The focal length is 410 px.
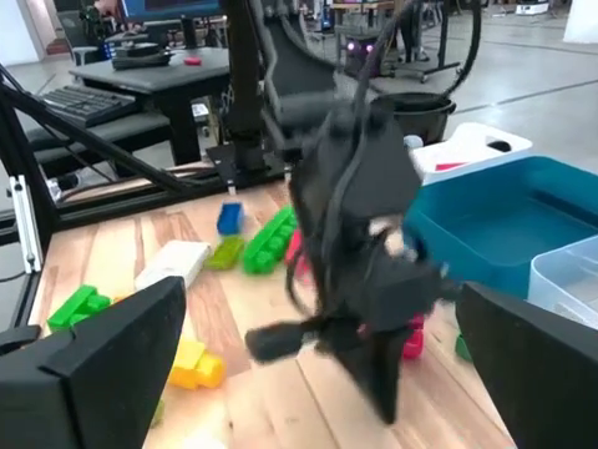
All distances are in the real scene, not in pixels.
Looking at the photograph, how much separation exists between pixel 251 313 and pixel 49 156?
633 millimetres

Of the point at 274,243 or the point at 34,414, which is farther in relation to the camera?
the point at 274,243

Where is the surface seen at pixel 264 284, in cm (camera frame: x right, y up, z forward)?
(-4.3, -7.5, 50.6)

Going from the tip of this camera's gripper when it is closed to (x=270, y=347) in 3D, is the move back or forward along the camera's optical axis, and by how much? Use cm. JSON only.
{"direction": "forward", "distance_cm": 17.4}

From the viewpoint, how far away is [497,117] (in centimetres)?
354.3

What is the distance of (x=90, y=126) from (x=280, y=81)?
80.7cm

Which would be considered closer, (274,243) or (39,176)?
(274,243)

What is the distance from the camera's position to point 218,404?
0.36 metres

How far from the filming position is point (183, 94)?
38.99 inches

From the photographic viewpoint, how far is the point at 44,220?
639 millimetres

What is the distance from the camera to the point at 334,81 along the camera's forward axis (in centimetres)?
34.4

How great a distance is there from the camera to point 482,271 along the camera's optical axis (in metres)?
0.42

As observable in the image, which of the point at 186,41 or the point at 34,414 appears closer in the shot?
the point at 34,414

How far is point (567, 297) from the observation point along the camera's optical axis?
1.109 feet

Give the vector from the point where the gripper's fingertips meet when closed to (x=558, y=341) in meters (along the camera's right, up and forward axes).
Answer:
(0.040, -0.002, -0.035)

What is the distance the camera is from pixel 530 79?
4506 millimetres

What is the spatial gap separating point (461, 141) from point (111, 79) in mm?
904

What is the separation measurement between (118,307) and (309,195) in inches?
8.36

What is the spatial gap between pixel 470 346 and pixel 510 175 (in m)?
0.58

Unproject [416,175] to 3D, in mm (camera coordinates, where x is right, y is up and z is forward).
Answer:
(73, 31, 256)

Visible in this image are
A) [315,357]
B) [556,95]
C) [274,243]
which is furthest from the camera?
[556,95]

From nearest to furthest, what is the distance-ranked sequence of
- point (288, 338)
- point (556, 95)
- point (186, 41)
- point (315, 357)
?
point (288, 338) < point (315, 357) < point (186, 41) < point (556, 95)

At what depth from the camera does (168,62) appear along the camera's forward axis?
117.9cm

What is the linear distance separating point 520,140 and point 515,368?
0.65m

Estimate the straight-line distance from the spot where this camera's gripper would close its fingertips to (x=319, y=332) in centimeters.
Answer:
20.9

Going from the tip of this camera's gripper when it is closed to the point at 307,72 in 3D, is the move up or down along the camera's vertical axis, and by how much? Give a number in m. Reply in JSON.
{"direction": "up", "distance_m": 0.146}

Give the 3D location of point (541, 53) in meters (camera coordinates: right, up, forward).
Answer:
(3.124, 2.212, 5.322)
